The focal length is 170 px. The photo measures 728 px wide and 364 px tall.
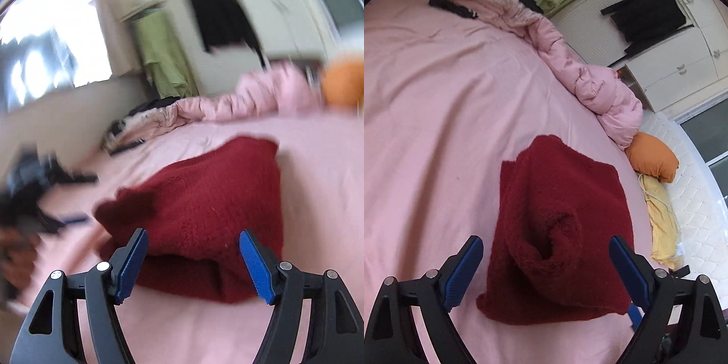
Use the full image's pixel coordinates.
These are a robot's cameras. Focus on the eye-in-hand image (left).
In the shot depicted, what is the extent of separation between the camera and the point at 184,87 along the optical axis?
137.4 cm

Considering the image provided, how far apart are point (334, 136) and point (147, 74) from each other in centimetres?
162.9

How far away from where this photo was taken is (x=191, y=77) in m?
1.42

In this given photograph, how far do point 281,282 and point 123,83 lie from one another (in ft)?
5.81

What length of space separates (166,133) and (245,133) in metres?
0.58

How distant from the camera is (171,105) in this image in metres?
1.04

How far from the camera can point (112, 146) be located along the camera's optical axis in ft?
3.50

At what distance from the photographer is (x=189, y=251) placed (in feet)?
0.46

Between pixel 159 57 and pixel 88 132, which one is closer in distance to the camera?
pixel 88 132

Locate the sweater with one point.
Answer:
[216, 196]

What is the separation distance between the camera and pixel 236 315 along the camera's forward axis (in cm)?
12.5

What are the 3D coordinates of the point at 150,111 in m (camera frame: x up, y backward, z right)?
(0.462, -1.056, -0.210)

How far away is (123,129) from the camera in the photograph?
1.13 m

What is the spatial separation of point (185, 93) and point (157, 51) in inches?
19.61

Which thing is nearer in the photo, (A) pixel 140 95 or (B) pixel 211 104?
(B) pixel 211 104

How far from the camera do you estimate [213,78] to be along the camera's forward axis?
1.40 m

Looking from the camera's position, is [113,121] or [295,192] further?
[113,121]

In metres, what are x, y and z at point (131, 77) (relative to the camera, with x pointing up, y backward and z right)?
(1.075, -1.491, -0.537)
